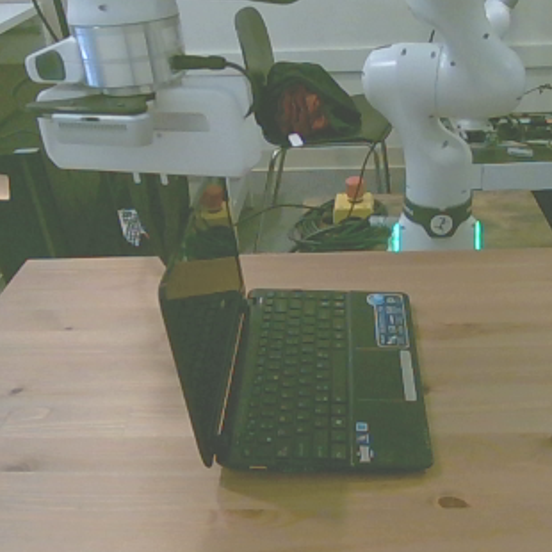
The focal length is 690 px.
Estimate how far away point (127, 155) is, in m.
0.599
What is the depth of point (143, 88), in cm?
55.7
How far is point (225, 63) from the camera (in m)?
0.543
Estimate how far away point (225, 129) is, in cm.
55.5
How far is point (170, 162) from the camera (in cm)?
58.8
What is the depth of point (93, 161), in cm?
61.4
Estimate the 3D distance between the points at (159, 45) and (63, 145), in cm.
14.4
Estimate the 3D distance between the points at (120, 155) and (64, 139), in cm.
5.6
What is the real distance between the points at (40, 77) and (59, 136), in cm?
5.6
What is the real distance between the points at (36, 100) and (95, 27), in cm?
11.1
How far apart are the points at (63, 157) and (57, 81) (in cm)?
7.8
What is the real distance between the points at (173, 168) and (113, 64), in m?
0.096
